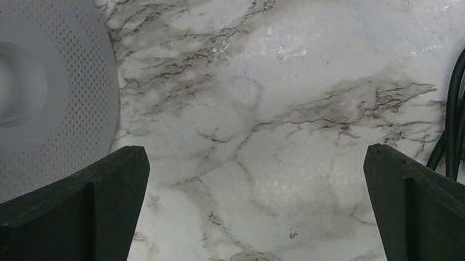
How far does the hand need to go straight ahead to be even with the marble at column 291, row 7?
158 millimeters

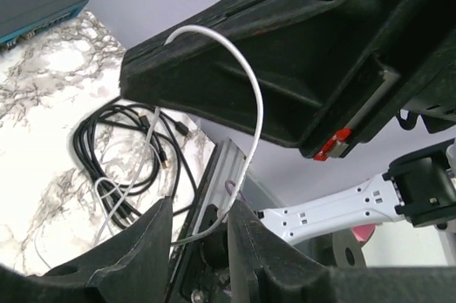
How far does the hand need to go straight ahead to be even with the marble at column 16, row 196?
159 millimeters

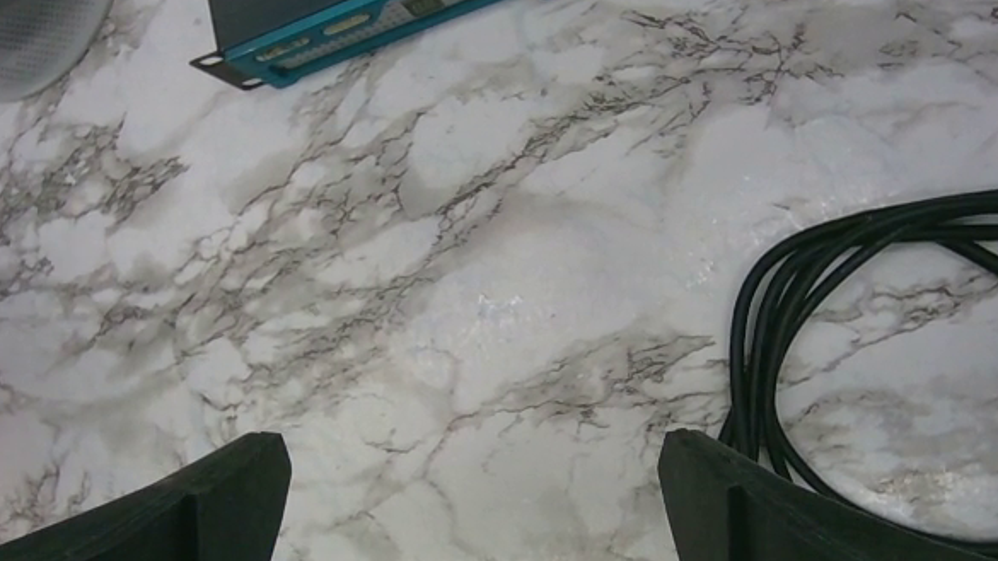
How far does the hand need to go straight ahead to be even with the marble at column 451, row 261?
176 millimeters

